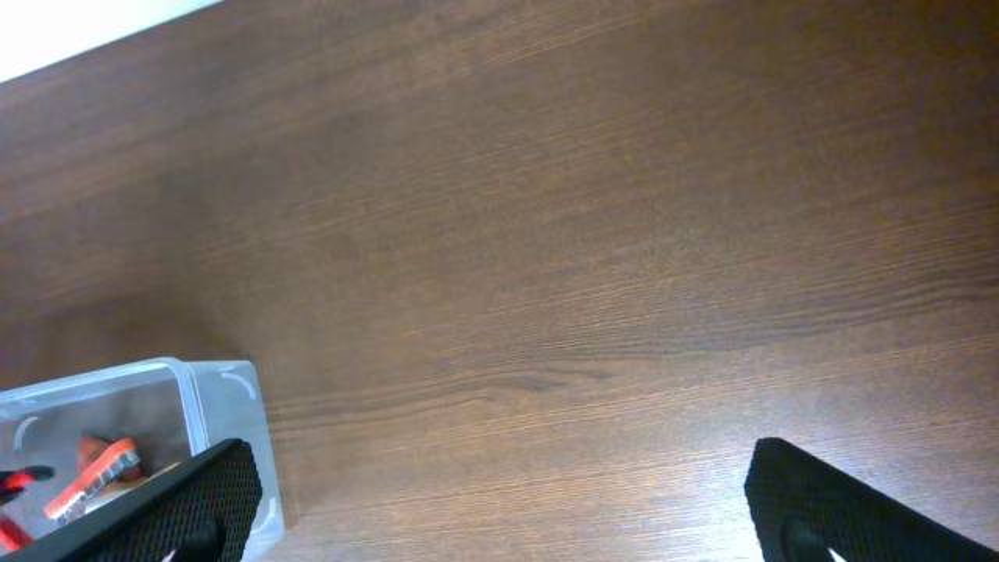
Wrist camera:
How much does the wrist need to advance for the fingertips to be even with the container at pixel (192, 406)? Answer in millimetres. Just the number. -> 217
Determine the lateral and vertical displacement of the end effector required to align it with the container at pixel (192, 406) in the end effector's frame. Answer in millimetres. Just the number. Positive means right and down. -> [-218, 162]
